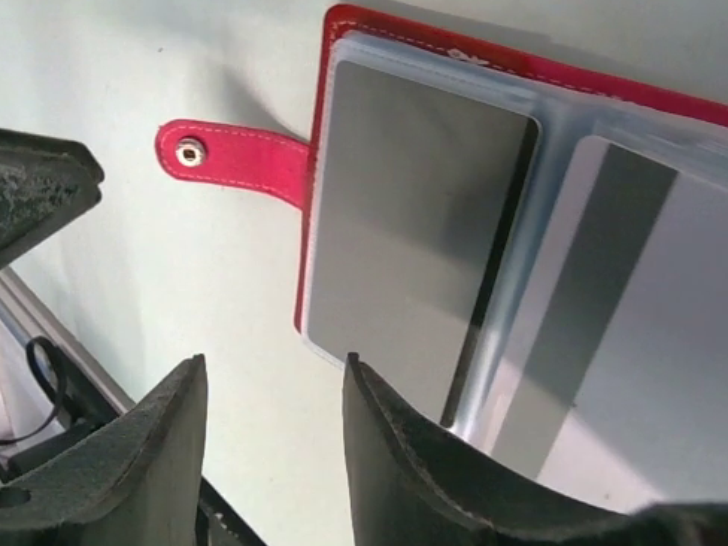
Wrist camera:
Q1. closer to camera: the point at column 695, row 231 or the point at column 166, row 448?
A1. point at column 166, row 448

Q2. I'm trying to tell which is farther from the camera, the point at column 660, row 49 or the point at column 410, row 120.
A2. point at column 410, row 120

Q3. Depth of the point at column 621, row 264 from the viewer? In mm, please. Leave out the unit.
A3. 122

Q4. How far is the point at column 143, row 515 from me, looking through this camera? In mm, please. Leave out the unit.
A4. 73

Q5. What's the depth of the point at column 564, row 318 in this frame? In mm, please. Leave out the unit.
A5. 133

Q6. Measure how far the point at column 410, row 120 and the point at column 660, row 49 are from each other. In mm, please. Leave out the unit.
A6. 49

